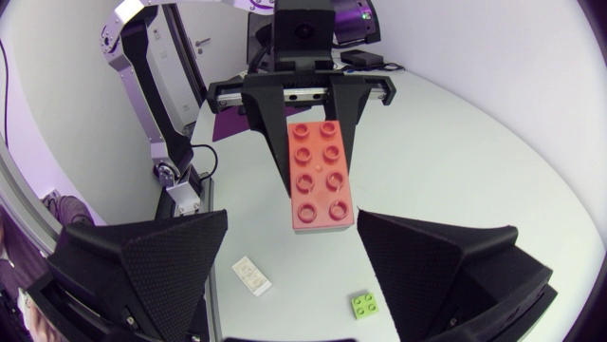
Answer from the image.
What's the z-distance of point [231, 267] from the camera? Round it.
33cm.
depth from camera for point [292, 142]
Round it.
12cm.
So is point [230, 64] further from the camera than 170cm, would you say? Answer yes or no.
Yes.
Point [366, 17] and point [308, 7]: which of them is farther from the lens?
Point [366, 17].
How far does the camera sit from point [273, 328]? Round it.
24cm.
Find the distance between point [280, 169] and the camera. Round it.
13cm.
